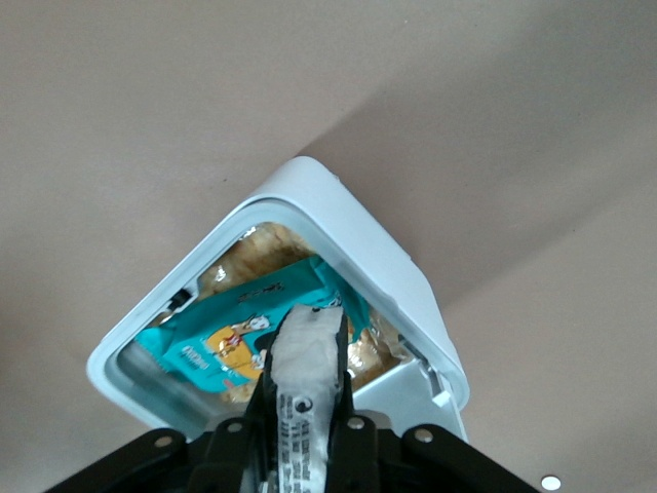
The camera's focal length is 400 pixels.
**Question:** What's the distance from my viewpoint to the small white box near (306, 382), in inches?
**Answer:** 5 in.

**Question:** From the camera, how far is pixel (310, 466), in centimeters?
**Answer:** 12 cm.

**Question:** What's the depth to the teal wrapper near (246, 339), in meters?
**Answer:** 0.20 m.

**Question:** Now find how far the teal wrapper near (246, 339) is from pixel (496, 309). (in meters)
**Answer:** 0.20 m.

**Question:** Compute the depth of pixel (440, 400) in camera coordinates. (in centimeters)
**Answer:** 19 cm.

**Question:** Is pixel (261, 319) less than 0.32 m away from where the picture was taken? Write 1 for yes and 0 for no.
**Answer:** 1

